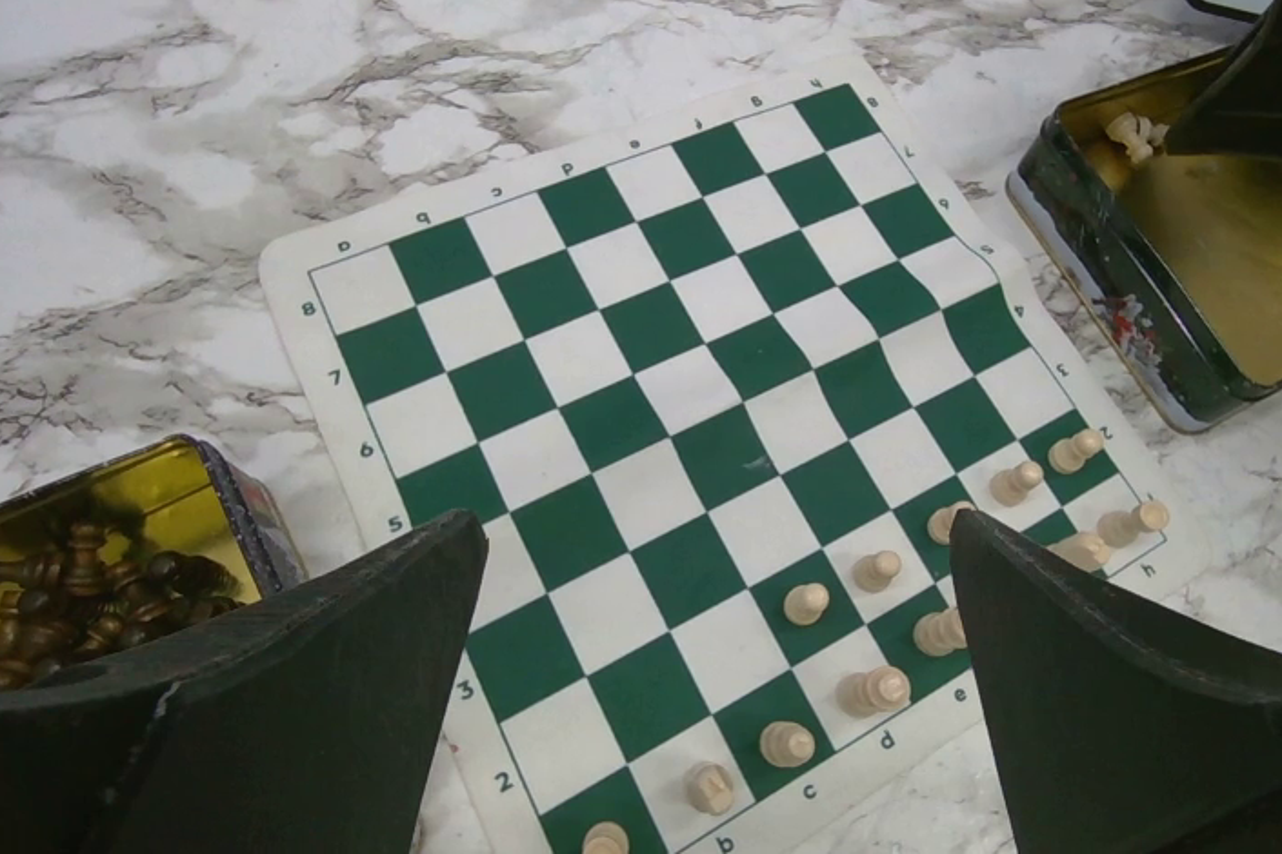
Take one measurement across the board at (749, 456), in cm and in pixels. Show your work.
Actual size ~ 33.2 cm
Edge pixels: (617, 133), (883, 782)
Size in the image = sqrt((883 - 617)**2 + (782 - 133)**2) = 701 px
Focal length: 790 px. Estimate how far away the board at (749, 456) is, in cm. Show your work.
Distance from the camera = focal length * actual size / size in the image = 790 * 33.2 / 701 = 37.4 cm
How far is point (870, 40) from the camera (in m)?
0.457
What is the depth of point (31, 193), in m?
0.355
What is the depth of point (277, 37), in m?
0.404
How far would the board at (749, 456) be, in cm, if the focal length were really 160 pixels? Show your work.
Distance from the camera = focal length * actual size / size in the image = 160 * 33.2 / 701 = 7.6 cm
